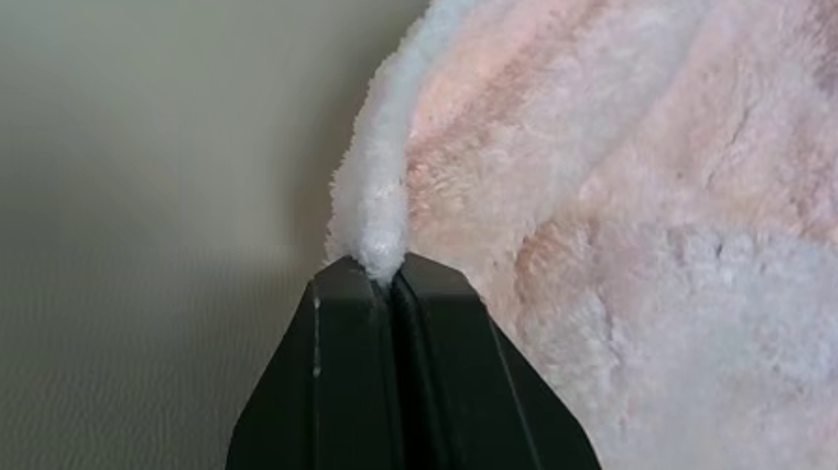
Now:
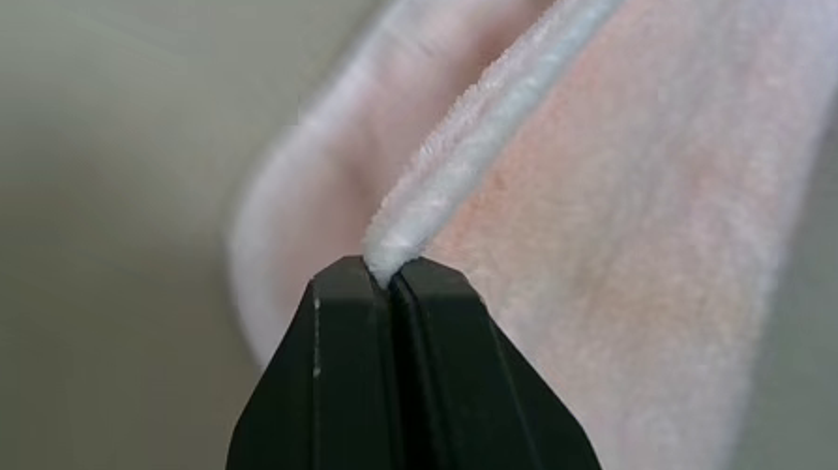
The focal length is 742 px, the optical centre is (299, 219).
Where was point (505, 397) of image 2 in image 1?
on the gripper
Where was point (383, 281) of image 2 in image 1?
on the gripper
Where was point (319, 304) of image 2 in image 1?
on the gripper
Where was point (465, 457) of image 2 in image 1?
on the gripper
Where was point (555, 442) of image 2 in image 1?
on the gripper
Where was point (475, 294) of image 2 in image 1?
on the gripper
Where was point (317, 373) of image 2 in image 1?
on the gripper
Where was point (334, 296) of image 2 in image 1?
on the gripper
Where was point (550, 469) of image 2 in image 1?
on the gripper
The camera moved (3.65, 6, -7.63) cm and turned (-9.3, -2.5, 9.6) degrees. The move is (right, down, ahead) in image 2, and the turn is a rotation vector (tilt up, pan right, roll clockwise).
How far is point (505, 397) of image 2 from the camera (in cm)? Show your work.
In image 1: it moves with the camera, so can't triangulate
Depth ≈ 6.6 cm
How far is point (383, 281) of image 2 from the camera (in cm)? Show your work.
In image 1: it moves with the camera, so can't triangulate
Depth ≈ 8.8 cm
